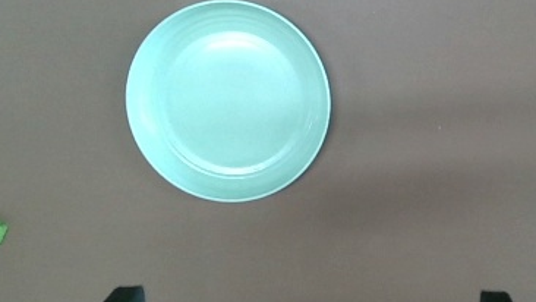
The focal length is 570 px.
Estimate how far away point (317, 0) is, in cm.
55.7
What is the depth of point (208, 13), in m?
0.550
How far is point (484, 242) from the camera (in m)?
0.584
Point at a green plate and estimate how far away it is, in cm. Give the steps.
Location: (227, 101)
Endpoints: (126, 101), (331, 101)
Size in pixels = 331 - 126 = 205 px
Physical size ~ 20.0 cm
Distance from the camera = focal length * physical size / size in pixels = 570 * 20.0 / 205 = 55.6 cm
